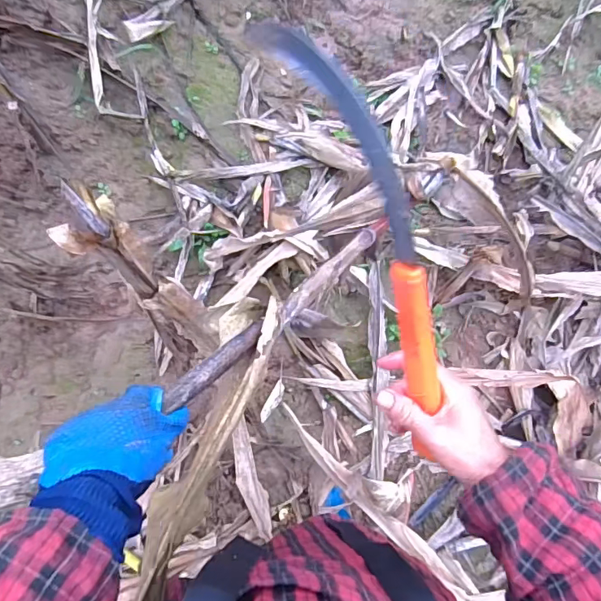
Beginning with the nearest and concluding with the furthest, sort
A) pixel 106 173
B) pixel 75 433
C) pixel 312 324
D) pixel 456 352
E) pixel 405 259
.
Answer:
pixel 405 259
pixel 75 433
pixel 312 324
pixel 456 352
pixel 106 173

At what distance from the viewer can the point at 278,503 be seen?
111.5 centimetres

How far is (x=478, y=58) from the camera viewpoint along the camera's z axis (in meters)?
1.520

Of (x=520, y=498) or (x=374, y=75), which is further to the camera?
(x=374, y=75)

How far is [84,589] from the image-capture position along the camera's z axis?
28.2 cm

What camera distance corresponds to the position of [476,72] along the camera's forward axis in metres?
1.498

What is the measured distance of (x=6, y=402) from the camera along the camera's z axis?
122.3 cm

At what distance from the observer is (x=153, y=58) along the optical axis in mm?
1556

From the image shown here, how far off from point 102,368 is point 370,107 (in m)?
1.081

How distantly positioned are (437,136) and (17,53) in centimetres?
131.3

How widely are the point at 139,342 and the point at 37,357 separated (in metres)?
0.253

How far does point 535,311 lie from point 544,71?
837 millimetres

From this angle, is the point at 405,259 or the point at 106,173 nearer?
the point at 405,259

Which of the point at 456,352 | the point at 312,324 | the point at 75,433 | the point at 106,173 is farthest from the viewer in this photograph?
the point at 106,173

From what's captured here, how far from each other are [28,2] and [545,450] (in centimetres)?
194.0

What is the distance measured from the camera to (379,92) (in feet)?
4.798

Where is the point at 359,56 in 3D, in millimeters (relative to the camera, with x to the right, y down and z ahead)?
(190, -767, 1528)

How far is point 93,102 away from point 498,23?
1.295m

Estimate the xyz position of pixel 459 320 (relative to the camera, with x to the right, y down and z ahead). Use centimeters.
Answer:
(43.5, 5.7, 126.7)

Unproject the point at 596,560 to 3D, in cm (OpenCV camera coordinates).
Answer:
(19.5, 17.1, 29.4)

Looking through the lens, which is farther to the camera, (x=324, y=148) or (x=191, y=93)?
(x=191, y=93)

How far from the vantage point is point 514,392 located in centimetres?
119.8

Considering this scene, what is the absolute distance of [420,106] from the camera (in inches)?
55.95
